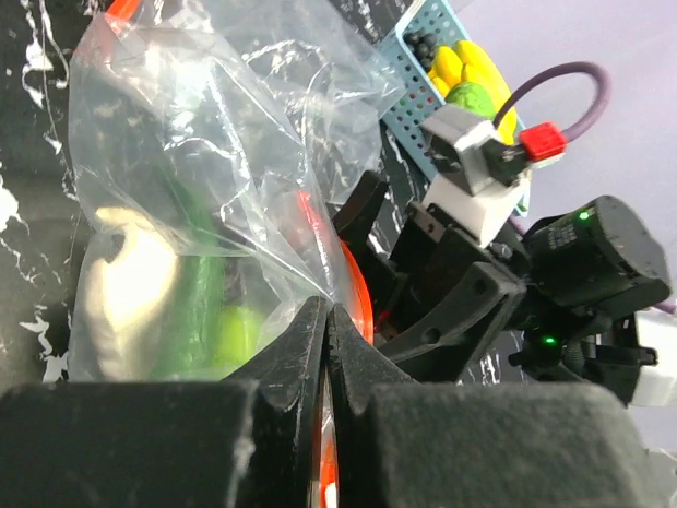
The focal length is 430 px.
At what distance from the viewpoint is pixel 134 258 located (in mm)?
181

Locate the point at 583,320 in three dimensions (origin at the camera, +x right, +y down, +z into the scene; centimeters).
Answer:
(16.4, 4.5, 28.7)

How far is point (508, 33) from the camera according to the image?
2.552 ft

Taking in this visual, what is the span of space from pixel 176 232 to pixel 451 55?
21.55 inches

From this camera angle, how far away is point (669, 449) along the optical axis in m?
0.691

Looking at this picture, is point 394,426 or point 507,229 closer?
point 394,426

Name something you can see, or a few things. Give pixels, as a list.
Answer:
- bag (208, 153)

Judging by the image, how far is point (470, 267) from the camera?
21.0cm

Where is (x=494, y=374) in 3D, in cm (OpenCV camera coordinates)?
(20.4, 15.7, 56.1)

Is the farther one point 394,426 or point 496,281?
point 496,281

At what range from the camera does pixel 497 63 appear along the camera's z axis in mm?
794

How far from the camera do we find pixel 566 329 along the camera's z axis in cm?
29.9

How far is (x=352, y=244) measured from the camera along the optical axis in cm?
29.6

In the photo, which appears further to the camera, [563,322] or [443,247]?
[563,322]

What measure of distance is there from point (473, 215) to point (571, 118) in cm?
60.8

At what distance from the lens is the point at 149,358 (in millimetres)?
185

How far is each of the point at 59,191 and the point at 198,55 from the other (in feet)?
0.452

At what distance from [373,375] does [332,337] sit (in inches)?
1.03
